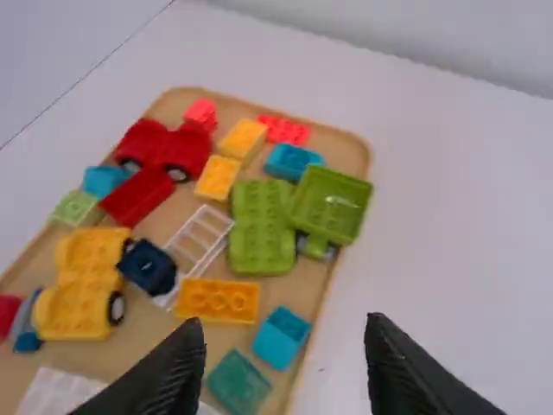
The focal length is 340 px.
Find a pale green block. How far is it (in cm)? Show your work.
Pixel: (75, 209)
Edge pixels: (58, 203), (101, 215)
Apparent size = √((101 − 58)² + (215 − 203)²) = 45 px
Actual size ≈ 4.0 cm
Distance = focal length × actual size ÷ apparent size = 340 × 4.0 ÷ 45 = 30.2 cm
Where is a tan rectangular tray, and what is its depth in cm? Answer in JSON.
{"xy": [104, 360], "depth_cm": 26.5}
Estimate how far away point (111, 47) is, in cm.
46.3
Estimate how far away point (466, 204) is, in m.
0.351
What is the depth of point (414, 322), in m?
0.288
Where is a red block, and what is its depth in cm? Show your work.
Pixel: (130, 203)
Edge pixels: (113, 217), (165, 172)
Apparent size = √((165 − 113)² + (217 − 172)²) = 69 px
Actual size ≈ 6.4 cm
Distance = focal length × actual size ÷ apparent size = 340 × 6.4 ÷ 69 = 31.5 cm
